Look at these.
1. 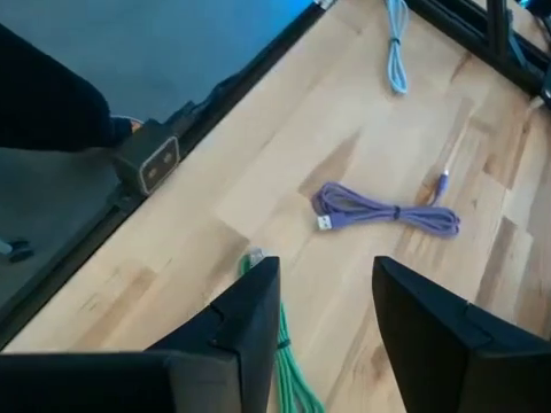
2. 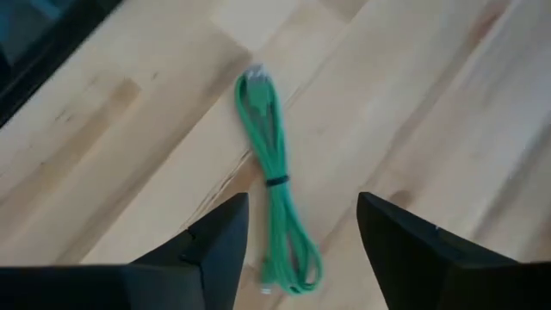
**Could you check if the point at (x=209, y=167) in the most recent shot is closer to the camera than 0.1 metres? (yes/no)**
no

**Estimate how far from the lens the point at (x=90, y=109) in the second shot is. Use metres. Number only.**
0.194

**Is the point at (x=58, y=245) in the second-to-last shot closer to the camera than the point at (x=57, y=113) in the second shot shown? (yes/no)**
no

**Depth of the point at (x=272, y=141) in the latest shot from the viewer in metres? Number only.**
0.203

